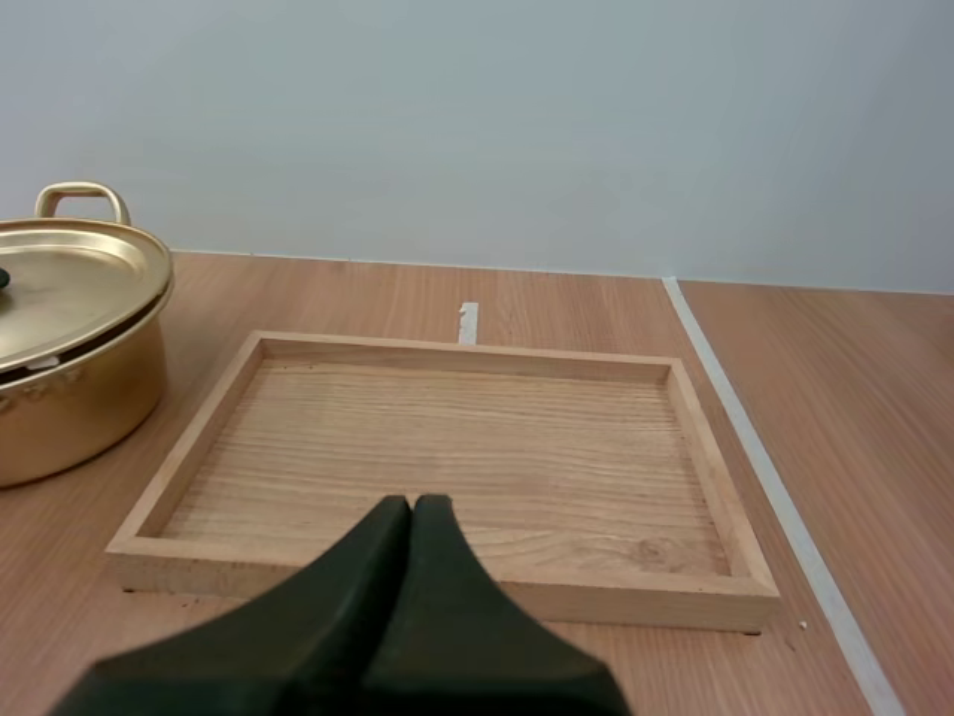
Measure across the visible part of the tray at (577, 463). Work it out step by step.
Actual size ≈ 26.1 cm
Edges: (167, 459), (737, 498)
Size in pixels = √((737 − 167)² + (498 − 459)²) = 571 px
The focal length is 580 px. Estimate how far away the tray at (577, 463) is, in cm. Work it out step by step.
Distance = focal length × actual size / size in pixels = 580 × 26.1 / 571 = 26.5 cm
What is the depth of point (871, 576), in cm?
25.6
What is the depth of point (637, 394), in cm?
34.2
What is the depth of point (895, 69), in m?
0.39
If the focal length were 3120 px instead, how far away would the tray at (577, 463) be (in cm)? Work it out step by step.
Distance = focal length × actual size / size in pixels = 3120 × 26.1 / 571 = 142.6 cm
